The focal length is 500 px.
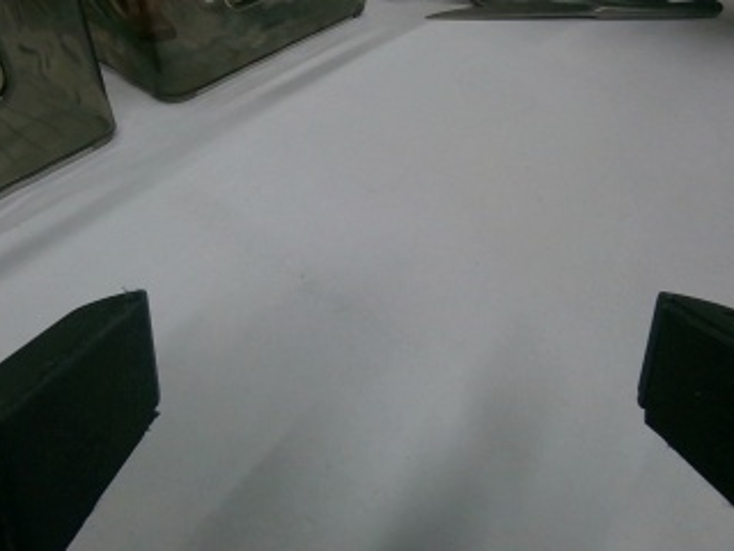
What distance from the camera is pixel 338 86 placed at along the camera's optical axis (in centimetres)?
24.3

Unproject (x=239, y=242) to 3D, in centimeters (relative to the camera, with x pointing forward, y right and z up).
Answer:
(17.2, -4.4, 1.2)

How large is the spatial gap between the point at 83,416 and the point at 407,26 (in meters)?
0.290

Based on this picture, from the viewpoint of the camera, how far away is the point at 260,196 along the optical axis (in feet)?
0.615

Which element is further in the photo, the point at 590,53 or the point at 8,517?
the point at 590,53

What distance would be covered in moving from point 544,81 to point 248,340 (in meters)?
0.220

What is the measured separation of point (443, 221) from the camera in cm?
19.1

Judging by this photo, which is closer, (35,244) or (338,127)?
(35,244)

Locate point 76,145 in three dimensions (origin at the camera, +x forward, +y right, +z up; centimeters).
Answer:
(18.3, -10.9, 4.9)

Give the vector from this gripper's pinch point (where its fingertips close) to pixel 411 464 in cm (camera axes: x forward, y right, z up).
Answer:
(1.8, 0.5, -4.2)

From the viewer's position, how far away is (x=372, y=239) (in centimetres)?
18.1

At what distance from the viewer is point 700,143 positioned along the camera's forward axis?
252 millimetres

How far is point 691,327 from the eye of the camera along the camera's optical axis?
7.6 centimetres

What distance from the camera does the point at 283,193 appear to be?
190 mm

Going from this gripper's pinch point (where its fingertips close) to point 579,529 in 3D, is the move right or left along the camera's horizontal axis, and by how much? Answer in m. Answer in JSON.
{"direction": "right", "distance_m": 0.047}

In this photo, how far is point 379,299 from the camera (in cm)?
16.4

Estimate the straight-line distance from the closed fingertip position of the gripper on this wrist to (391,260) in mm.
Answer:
63

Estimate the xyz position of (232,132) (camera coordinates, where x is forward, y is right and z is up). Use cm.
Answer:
(21.0, -5.7, 6.1)

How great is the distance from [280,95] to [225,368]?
0.469 feet

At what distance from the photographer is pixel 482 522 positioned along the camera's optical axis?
0.124m

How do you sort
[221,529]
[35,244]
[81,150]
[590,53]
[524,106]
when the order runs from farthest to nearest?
[590,53] → [524,106] → [81,150] → [35,244] → [221,529]

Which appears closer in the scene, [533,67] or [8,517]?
[8,517]

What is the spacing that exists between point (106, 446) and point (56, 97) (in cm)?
14.7

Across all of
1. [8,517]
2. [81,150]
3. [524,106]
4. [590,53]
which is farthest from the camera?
[590,53]

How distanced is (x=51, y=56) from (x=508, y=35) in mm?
250

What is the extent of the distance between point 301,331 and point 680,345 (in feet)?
0.332

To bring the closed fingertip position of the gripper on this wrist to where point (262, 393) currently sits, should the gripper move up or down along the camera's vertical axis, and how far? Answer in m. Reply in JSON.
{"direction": "down", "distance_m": 0.026}
